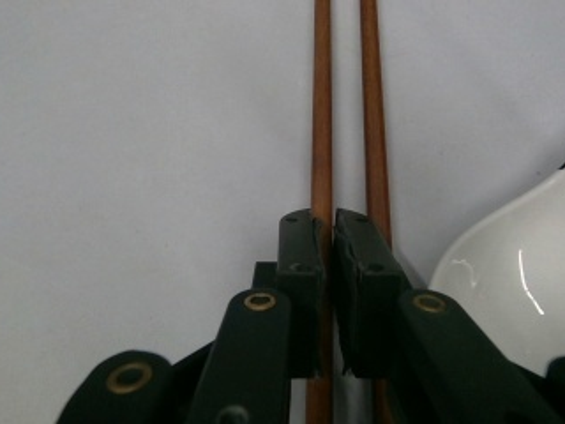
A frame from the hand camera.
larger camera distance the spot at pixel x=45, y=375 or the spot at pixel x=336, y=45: The spot at pixel x=336, y=45
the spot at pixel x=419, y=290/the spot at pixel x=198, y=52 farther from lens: The spot at pixel x=198, y=52
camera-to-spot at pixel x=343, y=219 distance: 9.1 cm
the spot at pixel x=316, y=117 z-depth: 12.3 cm
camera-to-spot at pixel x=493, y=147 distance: 11.9 cm
